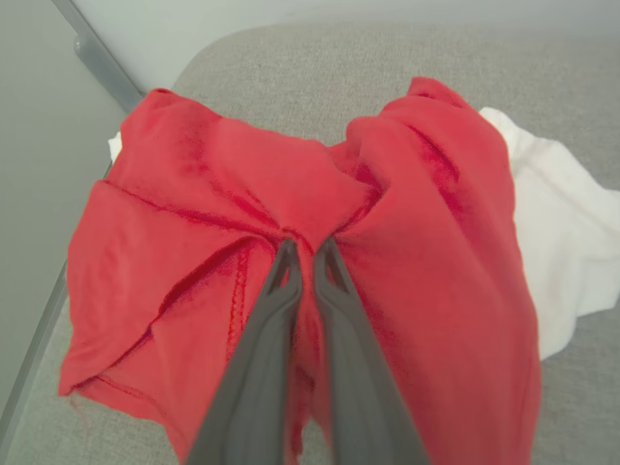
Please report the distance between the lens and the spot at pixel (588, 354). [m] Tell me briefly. 0.144 m.
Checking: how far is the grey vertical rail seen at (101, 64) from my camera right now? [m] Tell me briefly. Around 0.541 m.
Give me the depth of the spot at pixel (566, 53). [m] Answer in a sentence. I'd estimate 0.225 m.
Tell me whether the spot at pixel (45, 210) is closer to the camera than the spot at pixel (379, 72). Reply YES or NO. NO
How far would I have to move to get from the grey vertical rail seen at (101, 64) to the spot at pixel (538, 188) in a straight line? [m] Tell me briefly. 0.673 m or so.
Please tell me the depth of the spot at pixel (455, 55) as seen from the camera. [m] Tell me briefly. Estimated at 0.237 m.
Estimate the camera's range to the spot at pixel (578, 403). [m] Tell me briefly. Looks like 0.138 m.
